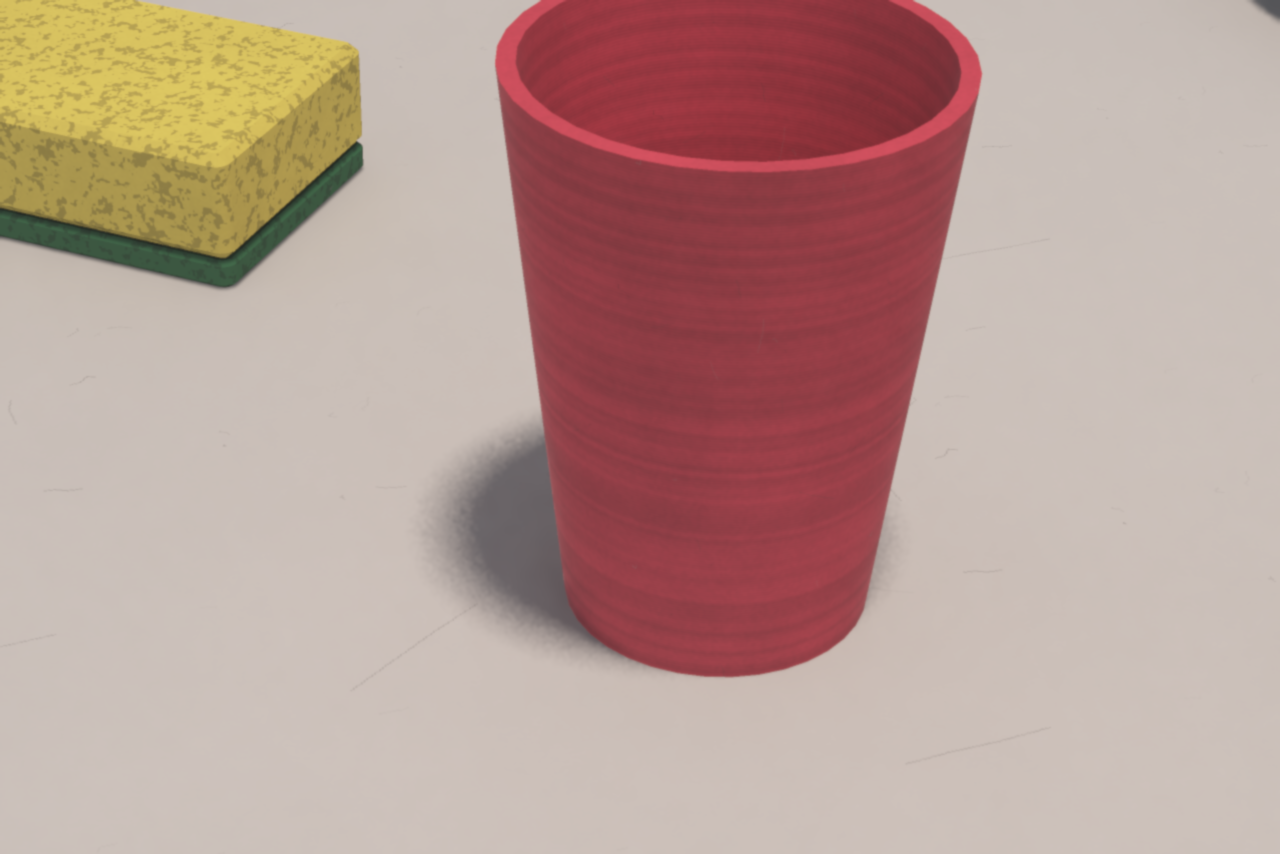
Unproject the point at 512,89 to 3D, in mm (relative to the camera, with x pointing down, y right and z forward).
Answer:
(-48, -18, 388)

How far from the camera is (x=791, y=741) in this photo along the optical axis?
0.42 metres

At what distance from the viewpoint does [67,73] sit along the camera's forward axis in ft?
1.78

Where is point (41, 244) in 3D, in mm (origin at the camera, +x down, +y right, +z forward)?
(-36, -118, 540)

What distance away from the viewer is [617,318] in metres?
0.39

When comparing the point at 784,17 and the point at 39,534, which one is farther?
the point at 39,534

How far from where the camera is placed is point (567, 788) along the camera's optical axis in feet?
1.33

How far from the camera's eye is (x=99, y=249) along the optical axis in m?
0.53

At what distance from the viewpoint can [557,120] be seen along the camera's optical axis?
0.38 meters

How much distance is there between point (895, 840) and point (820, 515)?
5.0 cm

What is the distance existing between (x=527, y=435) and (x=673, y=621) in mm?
74

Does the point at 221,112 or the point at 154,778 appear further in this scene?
the point at 221,112

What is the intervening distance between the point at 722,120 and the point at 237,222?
0.412 feet

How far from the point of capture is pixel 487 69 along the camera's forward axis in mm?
613

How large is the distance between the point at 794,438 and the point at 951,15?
26.7 centimetres

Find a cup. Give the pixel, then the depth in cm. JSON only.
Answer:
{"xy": [728, 301], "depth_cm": 38.2}

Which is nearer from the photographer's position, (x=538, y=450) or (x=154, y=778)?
(x=154, y=778)

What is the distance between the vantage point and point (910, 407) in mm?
497
